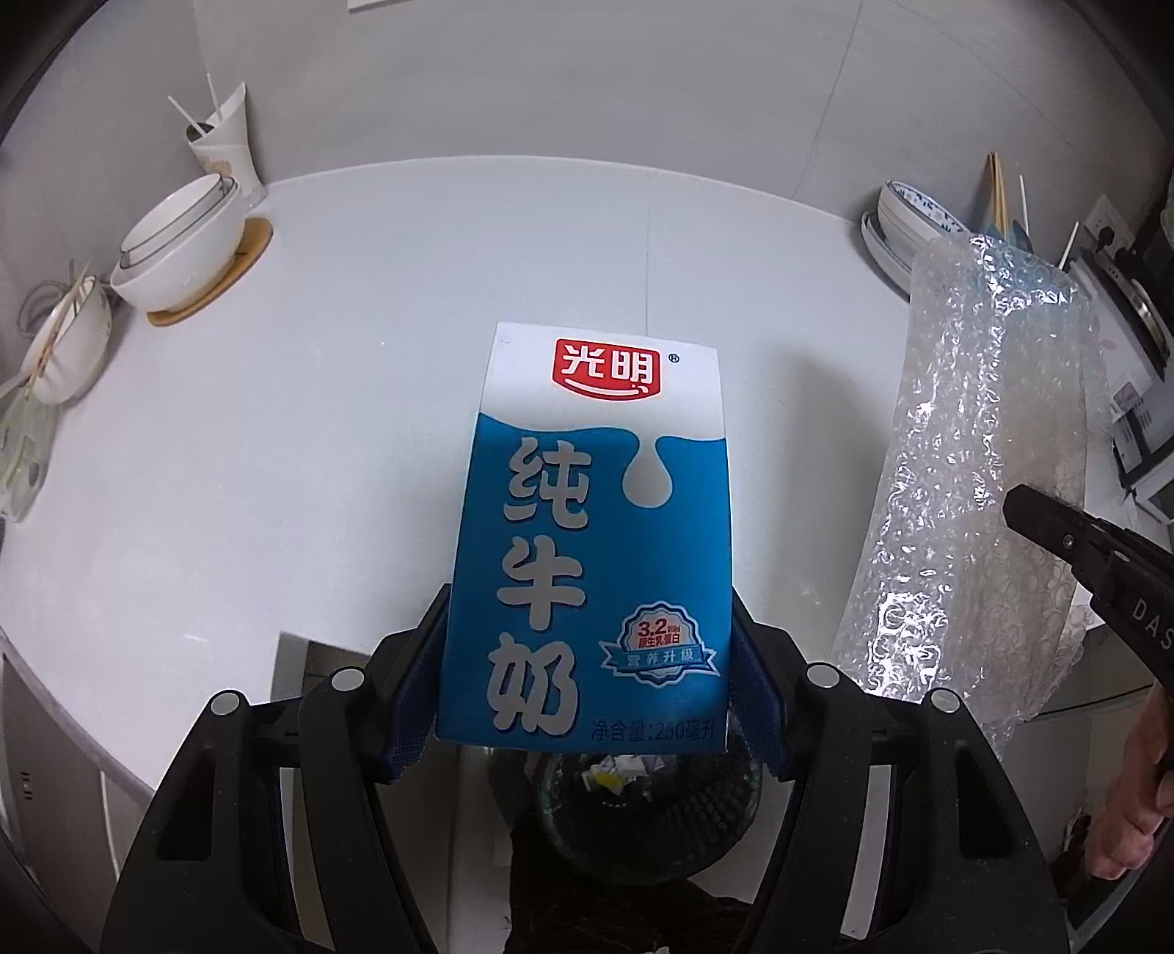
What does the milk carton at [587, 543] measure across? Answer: Probably around 0.061 metres.
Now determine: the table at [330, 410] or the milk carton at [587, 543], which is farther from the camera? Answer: The more distant is the table.
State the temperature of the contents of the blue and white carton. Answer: Can't tell from the photo
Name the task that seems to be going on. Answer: Gripping and moving a carton
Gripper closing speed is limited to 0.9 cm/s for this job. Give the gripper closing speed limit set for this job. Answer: 0.9 cm/s
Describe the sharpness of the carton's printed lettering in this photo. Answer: The large lettering is sharp and easy to read.
